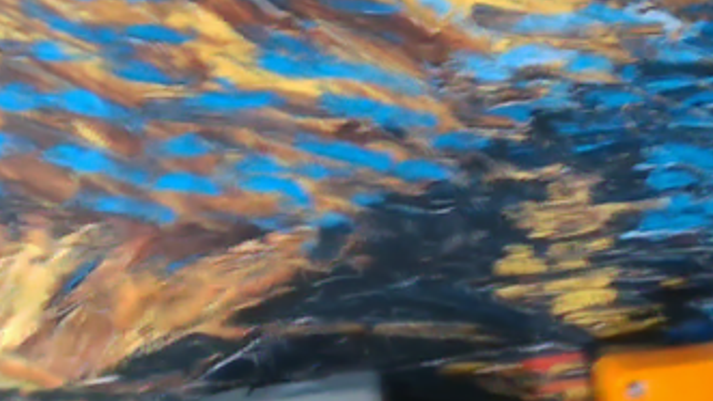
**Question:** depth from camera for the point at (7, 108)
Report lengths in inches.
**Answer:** 15.0 in

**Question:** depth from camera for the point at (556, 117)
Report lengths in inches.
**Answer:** 14.6 in

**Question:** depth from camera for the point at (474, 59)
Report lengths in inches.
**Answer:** 14.7 in

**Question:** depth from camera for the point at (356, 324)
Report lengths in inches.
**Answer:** 14.8 in

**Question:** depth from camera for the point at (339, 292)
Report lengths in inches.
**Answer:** 14.8 in

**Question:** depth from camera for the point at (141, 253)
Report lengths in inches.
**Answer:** 15.0 in

